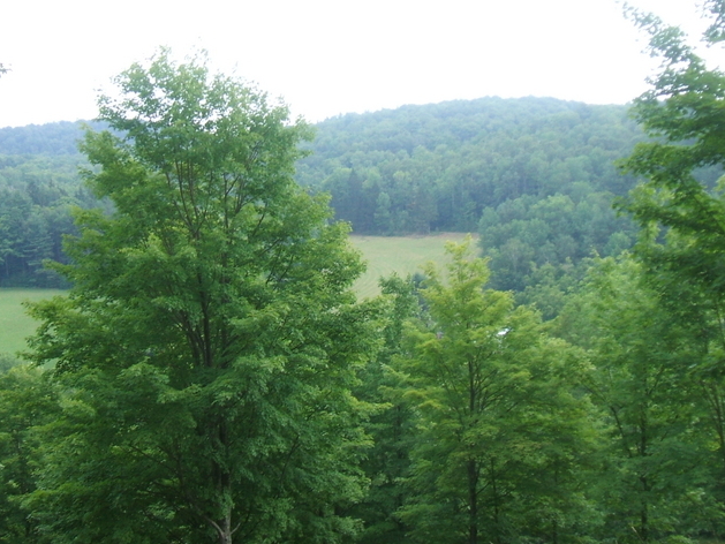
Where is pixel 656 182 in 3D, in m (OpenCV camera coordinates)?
(4.31, -1.31, 9.31)

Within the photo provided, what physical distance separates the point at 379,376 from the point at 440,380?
738 centimetres

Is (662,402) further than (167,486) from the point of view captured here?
Yes

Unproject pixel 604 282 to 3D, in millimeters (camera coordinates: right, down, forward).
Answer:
(7652, 343, 20110)

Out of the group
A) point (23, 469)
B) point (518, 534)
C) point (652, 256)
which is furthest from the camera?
point (23, 469)

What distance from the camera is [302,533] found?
12.9 m

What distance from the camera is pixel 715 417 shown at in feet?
52.7

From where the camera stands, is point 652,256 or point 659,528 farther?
point 659,528

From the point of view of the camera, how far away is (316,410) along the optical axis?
11753 millimetres

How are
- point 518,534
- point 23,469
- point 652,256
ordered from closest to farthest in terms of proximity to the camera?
point 652,256 → point 518,534 → point 23,469

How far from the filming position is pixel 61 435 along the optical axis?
10.3 m

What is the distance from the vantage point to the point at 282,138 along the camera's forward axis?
11.1 m

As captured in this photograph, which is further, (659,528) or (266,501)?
(659,528)

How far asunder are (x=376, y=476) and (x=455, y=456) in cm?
824

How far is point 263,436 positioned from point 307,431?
0.81m

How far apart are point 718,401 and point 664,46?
1067cm

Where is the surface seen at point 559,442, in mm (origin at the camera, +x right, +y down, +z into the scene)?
(4819, 4156, 15606)

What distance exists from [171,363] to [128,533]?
107 inches

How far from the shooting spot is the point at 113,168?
35.3ft

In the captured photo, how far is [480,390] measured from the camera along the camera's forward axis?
1641 centimetres

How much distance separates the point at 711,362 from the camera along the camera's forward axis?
28.7 ft

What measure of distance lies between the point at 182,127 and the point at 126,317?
123 inches

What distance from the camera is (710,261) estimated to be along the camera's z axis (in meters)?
8.78
